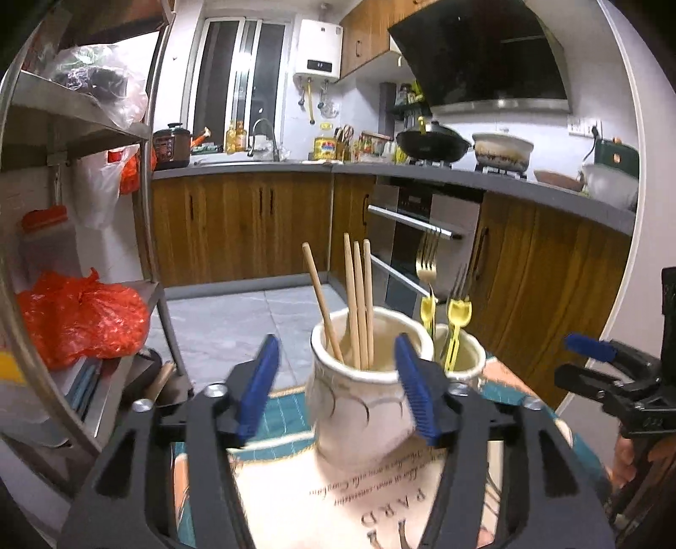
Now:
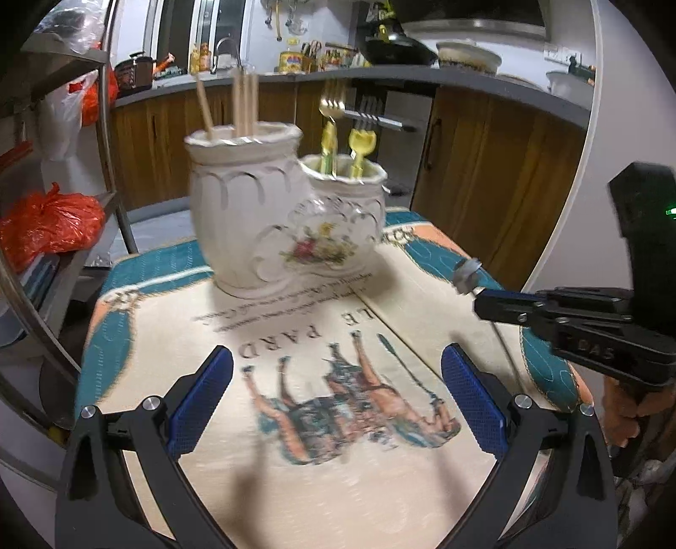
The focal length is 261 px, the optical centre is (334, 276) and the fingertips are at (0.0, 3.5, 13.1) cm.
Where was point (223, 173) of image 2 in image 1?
[370, 400]
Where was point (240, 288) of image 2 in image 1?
[351, 464]
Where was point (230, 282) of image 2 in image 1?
[344, 461]
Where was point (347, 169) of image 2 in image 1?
[444, 341]
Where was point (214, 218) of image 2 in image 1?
[350, 431]
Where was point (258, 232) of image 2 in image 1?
[390, 438]
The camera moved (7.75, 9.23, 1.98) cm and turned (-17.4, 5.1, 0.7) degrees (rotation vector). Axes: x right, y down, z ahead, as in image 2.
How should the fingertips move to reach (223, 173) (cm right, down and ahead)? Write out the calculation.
Same point in image 1: (370, 400)
Lens distortion: too large to triangulate
Depth by eye ≈ 14.3 cm
Right of the camera ≈ -7.0 cm
Down from the camera ≈ -6.4 cm
From the fingertips = (right, down, depth) − fingertips = (-7.0, -6.4, 14.3) − (0.0, 3.5, 13.1) = (-7.0, -9.9, 1.2) cm
Between the fingers? no
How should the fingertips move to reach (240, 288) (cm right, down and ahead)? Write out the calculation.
Same point in image 1: (351, 464)
Lens distortion: too large to triangulate
Depth by eye ≈ 20.9 cm
Right of the camera ≈ -8.0 cm
Down from the camera ≈ 1.0 cm
From the fingertips = (right, down, depth) − fingertips = (-8.0, 1.0, 20.9) − (0.0, 3.5, 13.1) = (-8.0, -2.5, 7.8) cm
Between the fingers? no
